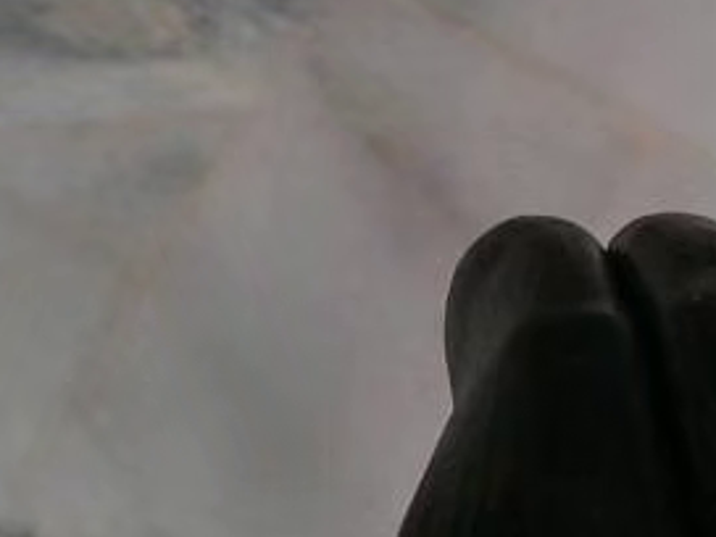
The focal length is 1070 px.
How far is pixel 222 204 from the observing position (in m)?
0.699

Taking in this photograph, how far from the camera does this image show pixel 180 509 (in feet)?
2.221

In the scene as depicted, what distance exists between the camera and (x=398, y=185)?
0.674 metres

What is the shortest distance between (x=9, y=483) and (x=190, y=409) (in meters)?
0.127

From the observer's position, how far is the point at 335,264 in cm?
67.6

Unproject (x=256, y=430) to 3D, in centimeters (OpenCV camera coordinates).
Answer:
(-6.0, 10.0, 67.2)

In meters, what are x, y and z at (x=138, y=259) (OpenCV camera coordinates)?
(-0.139, -0.006, 0.708)

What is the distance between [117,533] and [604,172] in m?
0.376

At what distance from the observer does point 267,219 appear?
69.1 cm

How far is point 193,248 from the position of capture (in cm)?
69.9

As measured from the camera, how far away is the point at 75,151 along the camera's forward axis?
2.398 feet

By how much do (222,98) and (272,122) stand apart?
1.52 inches

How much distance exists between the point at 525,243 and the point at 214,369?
60.8 cm

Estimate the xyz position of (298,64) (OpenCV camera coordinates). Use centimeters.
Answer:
(-3.7, -13.3, 70.1)

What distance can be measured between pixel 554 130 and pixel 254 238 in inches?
7.99

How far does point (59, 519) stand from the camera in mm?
695

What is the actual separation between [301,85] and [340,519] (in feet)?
0.907

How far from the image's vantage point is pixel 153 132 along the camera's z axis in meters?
0.718
